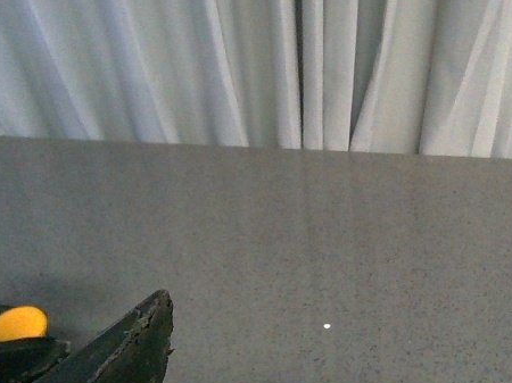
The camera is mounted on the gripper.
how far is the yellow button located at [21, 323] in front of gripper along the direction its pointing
0.153 metres.
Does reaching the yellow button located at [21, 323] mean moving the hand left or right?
Left.
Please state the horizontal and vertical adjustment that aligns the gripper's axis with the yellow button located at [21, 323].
Left 0.219 metres; down 0.159 metres.
